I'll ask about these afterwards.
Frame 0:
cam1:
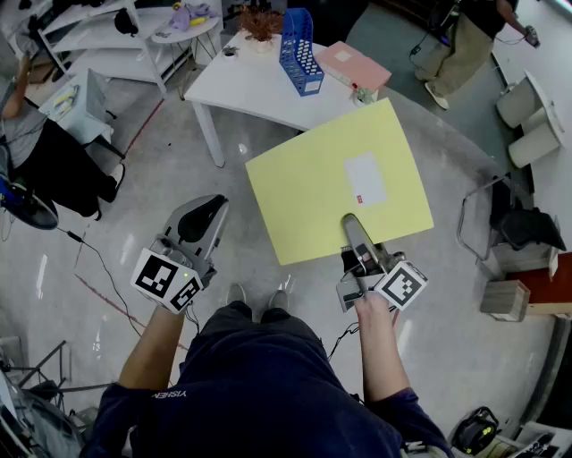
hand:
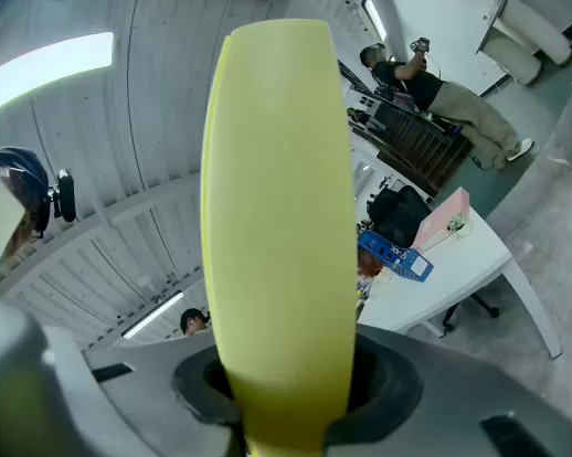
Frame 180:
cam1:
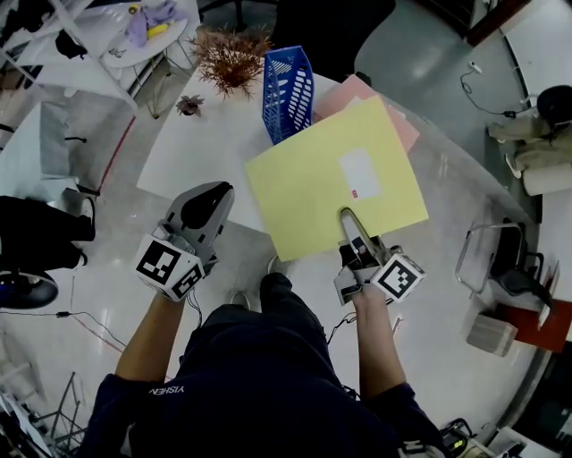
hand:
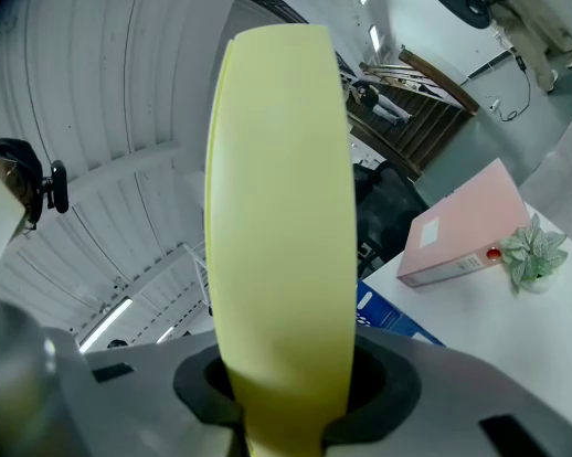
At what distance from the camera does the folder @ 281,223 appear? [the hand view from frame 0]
0.2 ft
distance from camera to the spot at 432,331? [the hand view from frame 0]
2.8 ft
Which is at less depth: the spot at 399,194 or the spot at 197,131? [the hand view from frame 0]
The spot at 399,194
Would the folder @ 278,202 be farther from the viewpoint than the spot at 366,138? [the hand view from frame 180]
Nope
